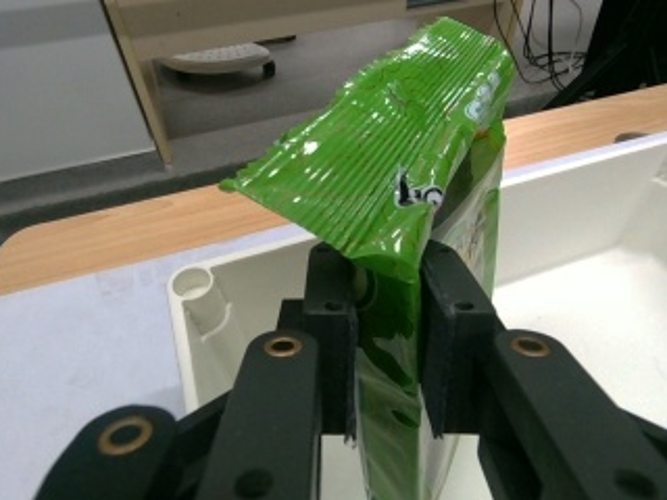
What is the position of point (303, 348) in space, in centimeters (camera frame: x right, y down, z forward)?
(-0.5, 1.5, 6.8)

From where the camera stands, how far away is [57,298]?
0.919 feet

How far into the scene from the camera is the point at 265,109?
1.588m

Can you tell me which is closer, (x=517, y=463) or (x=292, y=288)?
(x=517, y=463)

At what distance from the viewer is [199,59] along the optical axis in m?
1.620

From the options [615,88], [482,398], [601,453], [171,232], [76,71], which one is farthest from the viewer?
[615,88]

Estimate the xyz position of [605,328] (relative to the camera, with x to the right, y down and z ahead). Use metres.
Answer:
(0.155, 0.045, 0.257)

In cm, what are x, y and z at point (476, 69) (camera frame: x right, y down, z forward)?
(3.8, -4.8, 12.0)

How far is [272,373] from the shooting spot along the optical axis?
0.205 ft

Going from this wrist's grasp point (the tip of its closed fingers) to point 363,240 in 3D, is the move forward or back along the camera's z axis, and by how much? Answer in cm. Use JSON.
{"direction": "back", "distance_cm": 3.3}

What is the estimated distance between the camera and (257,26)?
4.022 feet

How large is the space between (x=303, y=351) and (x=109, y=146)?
140.2 centimetres

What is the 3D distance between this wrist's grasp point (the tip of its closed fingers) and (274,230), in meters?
0.229

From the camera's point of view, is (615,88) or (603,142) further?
(615,88)

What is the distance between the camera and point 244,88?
169.4cm

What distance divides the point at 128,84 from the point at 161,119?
0.768 ft

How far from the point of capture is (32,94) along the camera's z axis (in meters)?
1.107

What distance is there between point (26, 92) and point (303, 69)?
0.992 meters

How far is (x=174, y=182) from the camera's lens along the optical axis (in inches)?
52.31

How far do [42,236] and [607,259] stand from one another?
40.5cm

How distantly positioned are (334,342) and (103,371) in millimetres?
220

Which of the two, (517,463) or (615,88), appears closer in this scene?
(517,463)

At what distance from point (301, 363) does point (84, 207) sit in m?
1.395

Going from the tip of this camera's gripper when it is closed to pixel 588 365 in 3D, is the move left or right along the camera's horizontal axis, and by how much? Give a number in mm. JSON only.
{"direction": "right", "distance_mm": 127}

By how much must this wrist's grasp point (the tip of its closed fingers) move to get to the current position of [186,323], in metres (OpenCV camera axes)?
(-0.066, 0.021, 0.061)

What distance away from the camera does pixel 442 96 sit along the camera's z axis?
0.350 feet

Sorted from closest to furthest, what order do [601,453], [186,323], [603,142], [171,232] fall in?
[601,453], [186,323], [171,232], [603,142]
